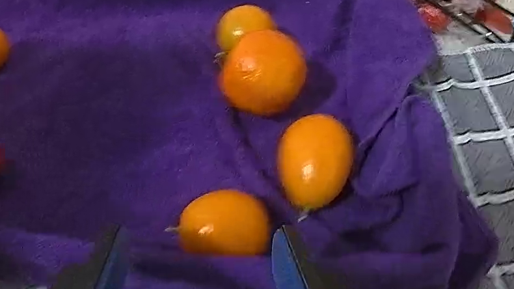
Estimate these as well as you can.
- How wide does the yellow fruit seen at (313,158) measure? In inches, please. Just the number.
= 1.3
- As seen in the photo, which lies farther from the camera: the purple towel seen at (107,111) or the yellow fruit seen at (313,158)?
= purple towel
